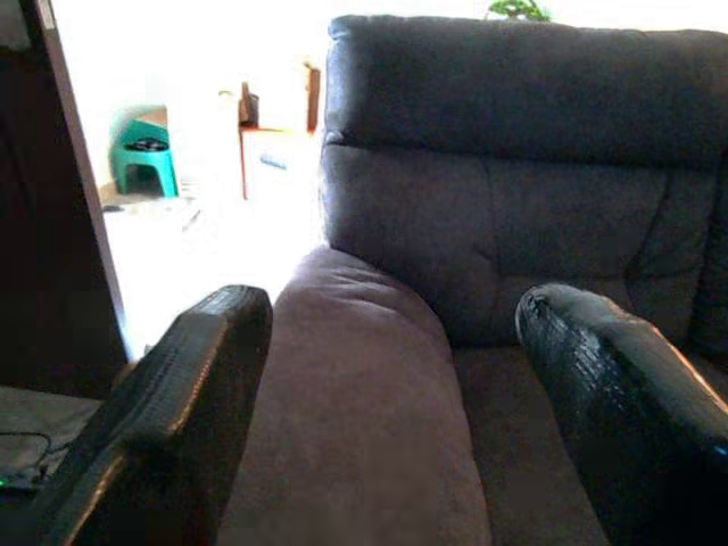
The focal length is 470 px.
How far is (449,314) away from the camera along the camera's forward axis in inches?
30.00

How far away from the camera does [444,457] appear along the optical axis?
445 millimetres

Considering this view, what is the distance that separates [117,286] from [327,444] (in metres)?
0.800

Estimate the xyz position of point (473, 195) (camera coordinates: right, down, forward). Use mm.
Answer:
(173, -118, 747)

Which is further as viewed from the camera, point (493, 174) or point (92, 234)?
point (92, 234)

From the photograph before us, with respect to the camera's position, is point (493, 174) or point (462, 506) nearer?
point (462, 506)

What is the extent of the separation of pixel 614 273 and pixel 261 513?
27.13 inches

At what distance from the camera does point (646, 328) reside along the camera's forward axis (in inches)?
2.79

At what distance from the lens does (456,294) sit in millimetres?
755

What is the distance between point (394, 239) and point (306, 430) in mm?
399

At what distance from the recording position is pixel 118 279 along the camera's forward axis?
101.1 centimetres

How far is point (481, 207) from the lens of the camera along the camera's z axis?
746 millimetres

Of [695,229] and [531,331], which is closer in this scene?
[531,331]

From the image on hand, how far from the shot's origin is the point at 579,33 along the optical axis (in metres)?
0.739

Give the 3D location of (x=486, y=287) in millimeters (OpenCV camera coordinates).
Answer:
(196, 32, 757)

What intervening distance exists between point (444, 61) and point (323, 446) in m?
0.590

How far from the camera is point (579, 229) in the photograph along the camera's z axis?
761mm
